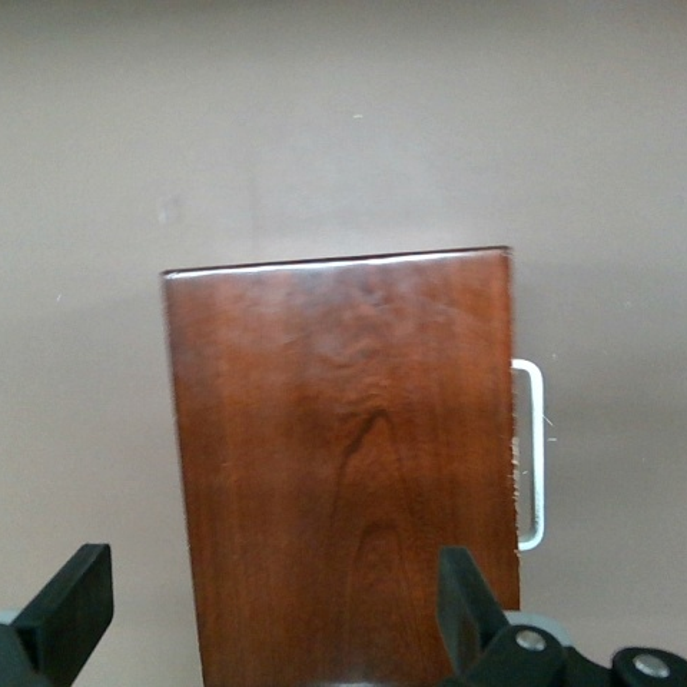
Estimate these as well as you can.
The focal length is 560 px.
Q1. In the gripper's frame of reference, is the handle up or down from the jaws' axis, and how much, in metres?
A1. In the tool frame, the up-or-down offset from the tool line to the handle is 0.006 metres up.

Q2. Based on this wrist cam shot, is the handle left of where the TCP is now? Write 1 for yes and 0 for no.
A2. 0

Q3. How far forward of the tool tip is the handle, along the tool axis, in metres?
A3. Along the gripper's pointing direction, the handle lies ahead of the fingertips by 0.333 metres.

